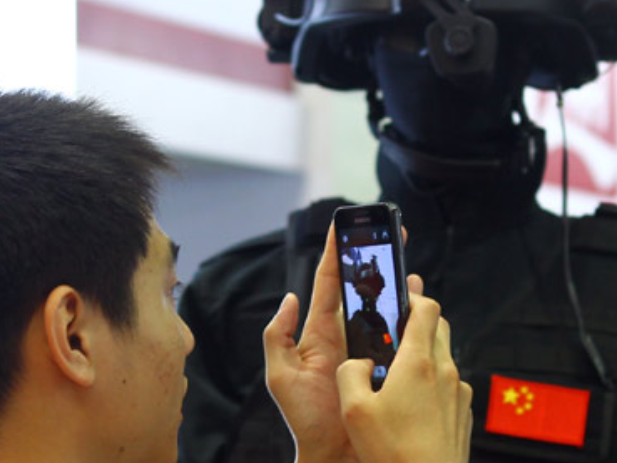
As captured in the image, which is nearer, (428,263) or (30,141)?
(30,141)

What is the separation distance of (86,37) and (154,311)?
2585 mm

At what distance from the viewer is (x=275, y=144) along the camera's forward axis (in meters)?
4.11

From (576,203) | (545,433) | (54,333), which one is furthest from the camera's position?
(576,203)

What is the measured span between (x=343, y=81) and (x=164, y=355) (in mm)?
919

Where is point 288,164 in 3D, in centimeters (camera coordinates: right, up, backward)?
(-6, 21, -413)

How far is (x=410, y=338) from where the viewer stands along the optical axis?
1129 mm

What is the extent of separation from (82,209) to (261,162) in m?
3.01

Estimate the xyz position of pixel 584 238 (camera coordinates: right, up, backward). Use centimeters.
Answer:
(38, -1, -179)

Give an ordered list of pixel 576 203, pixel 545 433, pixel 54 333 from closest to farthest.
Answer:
pixel 54 333 < pixel 545 433 < pixel 576 203

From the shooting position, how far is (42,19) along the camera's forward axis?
4.94 feet

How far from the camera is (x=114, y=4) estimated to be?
12.2ft

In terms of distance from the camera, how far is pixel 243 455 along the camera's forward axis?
175 centimetres

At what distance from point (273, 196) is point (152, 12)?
28.3 inches

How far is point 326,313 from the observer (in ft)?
4.33

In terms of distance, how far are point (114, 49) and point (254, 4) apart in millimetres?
603

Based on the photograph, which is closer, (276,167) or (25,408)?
(25,408)

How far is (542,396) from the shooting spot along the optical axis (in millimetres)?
1694

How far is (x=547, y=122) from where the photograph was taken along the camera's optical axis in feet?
12.1

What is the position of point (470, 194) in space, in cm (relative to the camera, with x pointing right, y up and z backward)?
(22, 5, -179)

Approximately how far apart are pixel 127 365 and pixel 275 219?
303 centimetres

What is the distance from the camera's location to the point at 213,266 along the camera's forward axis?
1886 millimetres

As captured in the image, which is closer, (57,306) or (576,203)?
(57,306)
